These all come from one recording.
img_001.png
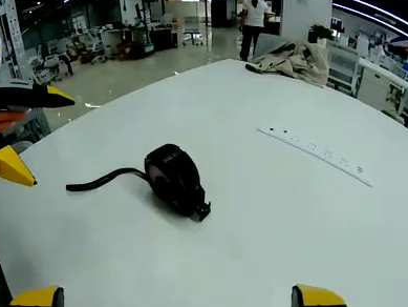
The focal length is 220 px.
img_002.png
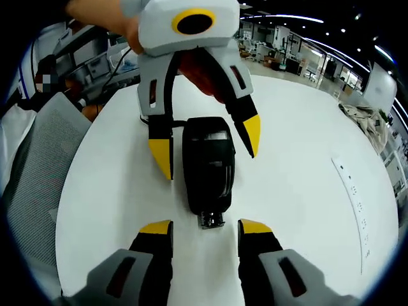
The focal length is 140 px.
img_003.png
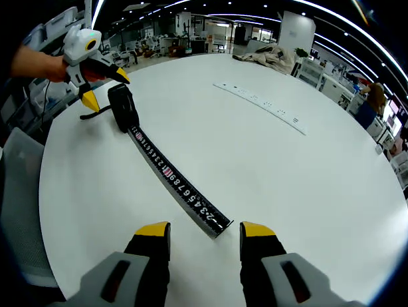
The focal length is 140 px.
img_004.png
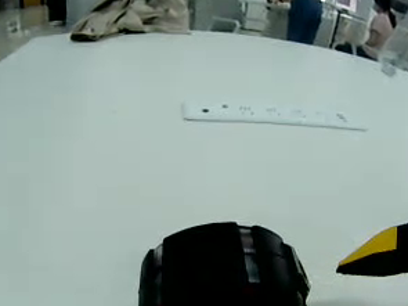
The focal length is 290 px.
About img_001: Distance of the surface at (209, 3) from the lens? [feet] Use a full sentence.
Relative to the camera, the surface at (209, 3) sits at a depth of 17.0 ft.
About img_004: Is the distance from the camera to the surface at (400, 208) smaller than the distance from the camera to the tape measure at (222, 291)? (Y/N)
N
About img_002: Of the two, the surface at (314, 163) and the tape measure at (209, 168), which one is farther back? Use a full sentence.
Of the surface at (314, 163) and the tape measure at (209, 168), the camera is farther from the surface at (314, 163).
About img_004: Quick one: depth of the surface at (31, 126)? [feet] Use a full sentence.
Measured from the camera, the surface at (31, 126) is 1.1 ft away.
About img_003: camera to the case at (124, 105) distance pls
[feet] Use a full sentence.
The distance from the camera to the case at (124, 105) is 0.7 ft.
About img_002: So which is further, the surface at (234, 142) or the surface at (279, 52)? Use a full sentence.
Out of the surface at (234, 142) and the surface at (279, 52), the one further from the camera is the surface at (279, 52).
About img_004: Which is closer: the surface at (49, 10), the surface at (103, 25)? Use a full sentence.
Of the surface at (103, 25) and the surface at (49, 10), the one nearer the lens is the surface at (103, 25).
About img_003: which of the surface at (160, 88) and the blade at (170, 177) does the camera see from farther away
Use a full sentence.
Comparing the blade at (170, 177) and the surface at (160, 88), the more distant object is the surface at (160, 88).
